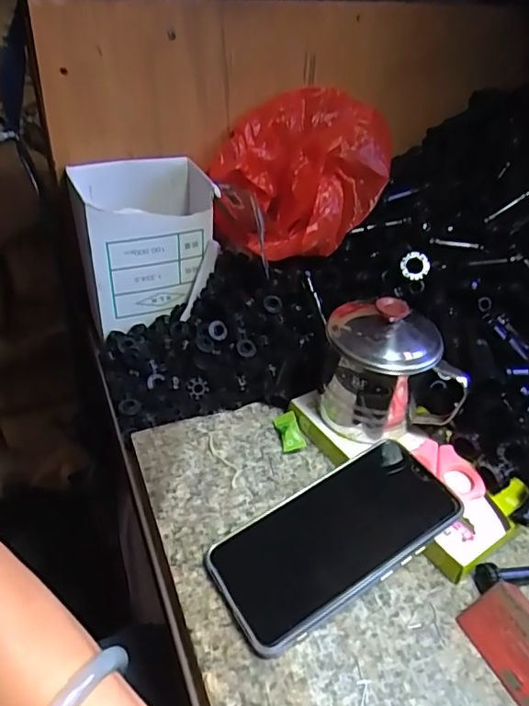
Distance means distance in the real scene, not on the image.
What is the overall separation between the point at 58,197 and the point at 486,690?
2.532 ft

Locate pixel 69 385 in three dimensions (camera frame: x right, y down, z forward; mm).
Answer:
(-422, 71, 1153)

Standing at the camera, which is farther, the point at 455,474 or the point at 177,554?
the point at 455,474

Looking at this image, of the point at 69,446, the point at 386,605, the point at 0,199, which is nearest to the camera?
the point at 386,605

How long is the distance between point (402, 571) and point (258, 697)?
0.386 feet

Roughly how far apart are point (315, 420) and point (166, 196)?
0.291m

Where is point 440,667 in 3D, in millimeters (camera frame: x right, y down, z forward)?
(98, 176, 298)

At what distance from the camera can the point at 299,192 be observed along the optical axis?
0.532 meters

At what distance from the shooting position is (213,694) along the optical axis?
28.0 centimetres

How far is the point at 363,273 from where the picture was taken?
19.30 inches

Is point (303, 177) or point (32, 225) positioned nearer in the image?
point (303, 177)

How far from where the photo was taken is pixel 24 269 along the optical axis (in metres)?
0.928

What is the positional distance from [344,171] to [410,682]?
42.4 cm

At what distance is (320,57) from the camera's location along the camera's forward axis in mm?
548

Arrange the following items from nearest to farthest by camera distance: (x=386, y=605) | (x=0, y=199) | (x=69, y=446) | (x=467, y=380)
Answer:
(x=386, y=605)
(x=467, y=380)
(x=0, y=199)
(x=69, y=446)

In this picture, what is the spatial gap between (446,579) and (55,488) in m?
1.060

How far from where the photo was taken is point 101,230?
0.453 m

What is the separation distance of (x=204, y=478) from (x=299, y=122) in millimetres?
380

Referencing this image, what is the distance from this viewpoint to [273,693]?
11.10 inches

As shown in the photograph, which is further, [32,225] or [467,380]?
[32,225]

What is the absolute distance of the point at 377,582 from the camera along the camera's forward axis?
33.0 centimetres

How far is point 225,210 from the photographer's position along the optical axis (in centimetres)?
55.7

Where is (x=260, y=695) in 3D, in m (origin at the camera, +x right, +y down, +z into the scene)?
(-0.002, 0.180, 0.281)
